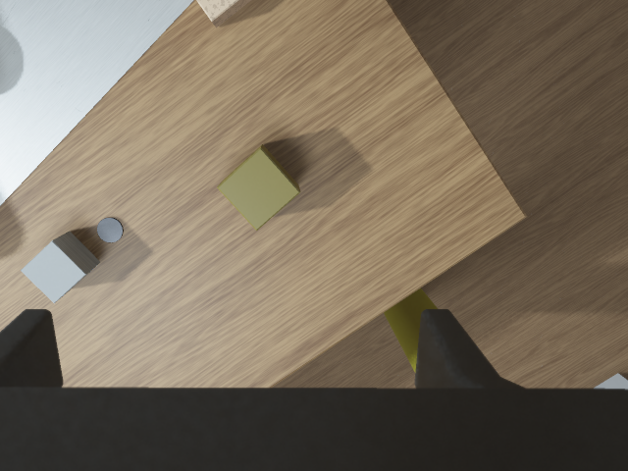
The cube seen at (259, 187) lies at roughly 34.7 cm from the camera.
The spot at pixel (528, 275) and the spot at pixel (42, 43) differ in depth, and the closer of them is the spot at pixel (42, 43).
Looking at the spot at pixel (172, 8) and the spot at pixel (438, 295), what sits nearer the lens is the spot at pixel (172, 8).
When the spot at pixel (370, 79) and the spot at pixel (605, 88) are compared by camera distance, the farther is the spot at pixel (605, 88).
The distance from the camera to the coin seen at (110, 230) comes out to 38.3 cm.
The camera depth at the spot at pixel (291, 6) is 36.0 cm.
